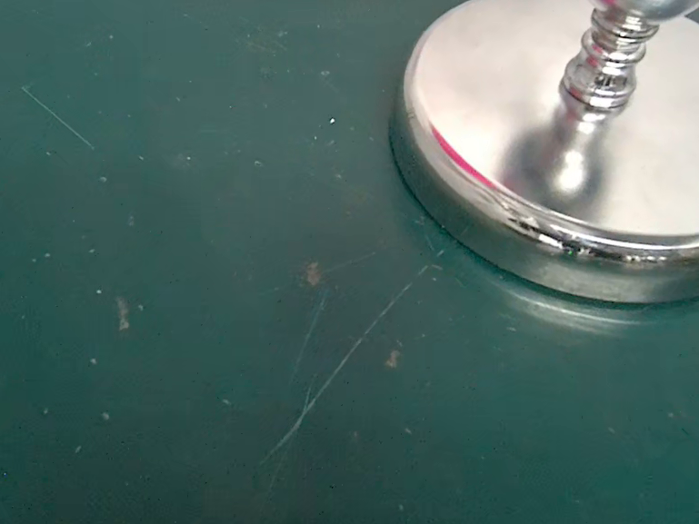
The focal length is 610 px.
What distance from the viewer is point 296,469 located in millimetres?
161

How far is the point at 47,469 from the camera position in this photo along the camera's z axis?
6.14 inches

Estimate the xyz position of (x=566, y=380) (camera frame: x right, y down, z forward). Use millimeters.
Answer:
(63, 32, 183)

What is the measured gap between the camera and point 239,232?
208 millimetres

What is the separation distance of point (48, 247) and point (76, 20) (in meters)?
0.13

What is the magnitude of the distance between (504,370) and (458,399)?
0.056ft

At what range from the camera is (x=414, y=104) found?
8.75 inches

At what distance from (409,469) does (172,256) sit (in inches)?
3.88

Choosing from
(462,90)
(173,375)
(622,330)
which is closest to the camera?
(173,375)

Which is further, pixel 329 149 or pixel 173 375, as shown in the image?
pixel 329 149

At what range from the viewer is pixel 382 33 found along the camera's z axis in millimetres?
282

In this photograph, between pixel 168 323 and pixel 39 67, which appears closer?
pixel 168 323

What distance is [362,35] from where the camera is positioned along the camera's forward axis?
28.0 cm

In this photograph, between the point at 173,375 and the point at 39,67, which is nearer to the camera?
the point at 173,375

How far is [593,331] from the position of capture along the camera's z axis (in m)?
0.19

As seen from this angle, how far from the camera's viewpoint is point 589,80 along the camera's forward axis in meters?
0.22

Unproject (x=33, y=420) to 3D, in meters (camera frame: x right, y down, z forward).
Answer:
(-0.088, 0.041, 0.164)

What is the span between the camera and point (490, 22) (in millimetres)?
252

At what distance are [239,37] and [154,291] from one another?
0.13 metres

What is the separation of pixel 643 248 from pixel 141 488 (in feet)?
0.52

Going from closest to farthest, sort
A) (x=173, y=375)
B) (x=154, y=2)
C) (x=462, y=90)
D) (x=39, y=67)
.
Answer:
(x=173, y=375), (x=462, y=90), (x=39, y=67), (x=154, y=2)

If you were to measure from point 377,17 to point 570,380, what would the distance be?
0.18 m

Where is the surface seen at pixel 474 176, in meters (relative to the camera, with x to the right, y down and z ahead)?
(0.040, -0.026, 0.201)
